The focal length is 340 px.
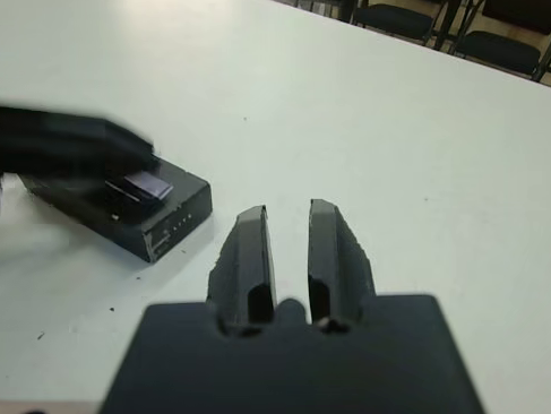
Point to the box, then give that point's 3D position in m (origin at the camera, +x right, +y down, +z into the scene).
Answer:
(168, 224), at (-0.063, 0.011, 0.202)

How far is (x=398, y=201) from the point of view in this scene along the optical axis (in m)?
0.264

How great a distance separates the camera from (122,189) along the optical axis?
0.205m

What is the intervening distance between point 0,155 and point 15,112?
2.1cm

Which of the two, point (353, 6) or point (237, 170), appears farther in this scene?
point (353, 6)

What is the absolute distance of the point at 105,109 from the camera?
325 millimetres

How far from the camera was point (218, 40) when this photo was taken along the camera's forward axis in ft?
1.623

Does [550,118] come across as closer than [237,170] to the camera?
No

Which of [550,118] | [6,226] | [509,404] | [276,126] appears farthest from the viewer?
[550,118]

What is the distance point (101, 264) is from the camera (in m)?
0.198

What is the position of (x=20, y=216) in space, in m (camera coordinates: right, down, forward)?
(-0.158, 0.006, 0.219)

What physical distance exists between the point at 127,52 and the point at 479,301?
17.83 inches

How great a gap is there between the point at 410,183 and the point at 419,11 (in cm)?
257.3

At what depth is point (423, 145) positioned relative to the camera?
0.335 metres

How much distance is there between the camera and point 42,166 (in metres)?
0.178

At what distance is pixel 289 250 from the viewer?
217mm

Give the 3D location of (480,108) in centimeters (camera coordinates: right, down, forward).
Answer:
(26.1, -12.6, 41.8)

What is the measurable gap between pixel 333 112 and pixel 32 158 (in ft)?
0.905
